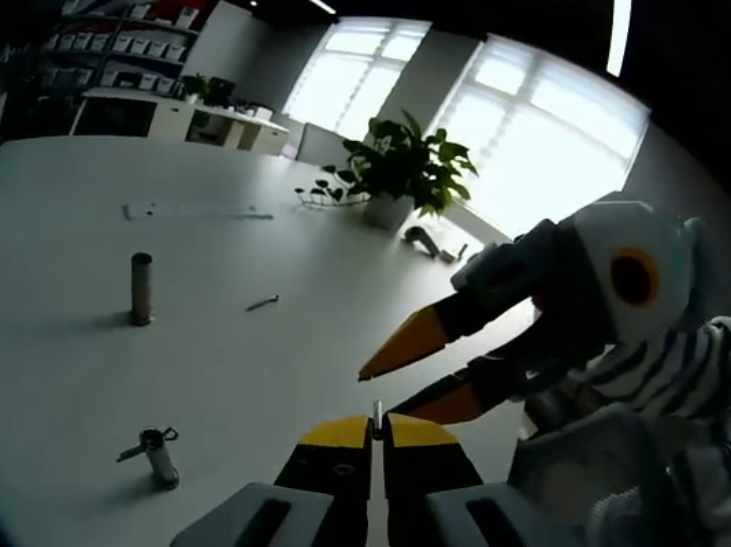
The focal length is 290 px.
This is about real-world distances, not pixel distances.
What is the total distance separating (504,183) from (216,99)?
3190 mm

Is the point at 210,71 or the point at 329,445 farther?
the point at 210,71

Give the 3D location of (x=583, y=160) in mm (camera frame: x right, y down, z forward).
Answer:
(1782, -968, 1773)

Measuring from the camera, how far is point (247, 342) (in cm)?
26.1

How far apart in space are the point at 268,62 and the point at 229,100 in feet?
6.05

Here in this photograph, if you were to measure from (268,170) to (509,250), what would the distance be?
0.89 m

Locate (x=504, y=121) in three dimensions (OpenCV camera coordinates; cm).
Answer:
(120.8, -137.0, 211.2)

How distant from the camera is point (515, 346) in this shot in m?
0.13

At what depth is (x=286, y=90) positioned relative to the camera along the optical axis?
356.4 centimetres

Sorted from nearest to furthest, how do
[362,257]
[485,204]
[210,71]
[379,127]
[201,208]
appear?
1. [201,208]
2. [362,257]
3. [379,127]
4. [485,204]
5. [210,71]

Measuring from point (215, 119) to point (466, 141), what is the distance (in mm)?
3111

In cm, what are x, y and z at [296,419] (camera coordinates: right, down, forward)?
(-5.8, 11.9, 21.4)

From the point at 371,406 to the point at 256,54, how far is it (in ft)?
18.74

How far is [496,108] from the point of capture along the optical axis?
2.13m

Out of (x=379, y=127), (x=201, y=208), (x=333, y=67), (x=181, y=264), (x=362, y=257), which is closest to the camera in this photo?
(x=181, y=264)

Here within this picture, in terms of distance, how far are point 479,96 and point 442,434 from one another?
290.7 centimetres

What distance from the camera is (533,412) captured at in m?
1.05

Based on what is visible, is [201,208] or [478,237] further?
[478,237]

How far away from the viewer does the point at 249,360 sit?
0.24 m

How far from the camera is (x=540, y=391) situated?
12.2cm

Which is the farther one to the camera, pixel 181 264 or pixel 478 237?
pixel 478 237

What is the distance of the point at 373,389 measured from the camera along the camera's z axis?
288 millimetres

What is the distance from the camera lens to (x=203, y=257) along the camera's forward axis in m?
0.34
